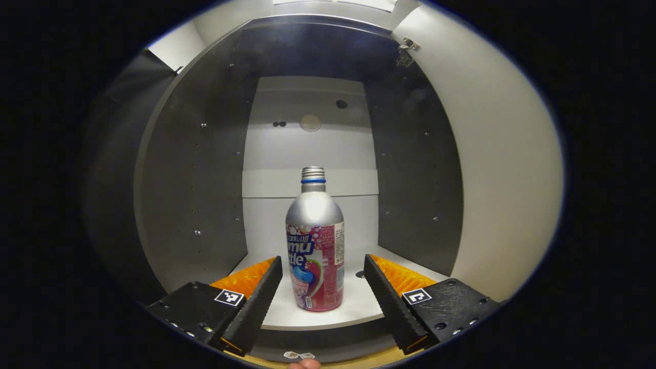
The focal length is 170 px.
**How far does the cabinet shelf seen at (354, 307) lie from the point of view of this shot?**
0.153 meters

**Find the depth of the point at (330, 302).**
0.147 meters

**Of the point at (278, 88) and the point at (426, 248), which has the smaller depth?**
the point at (426, 248)

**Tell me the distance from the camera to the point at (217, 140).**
0.220 meters

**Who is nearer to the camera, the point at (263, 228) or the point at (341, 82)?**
the point at (263, 228)

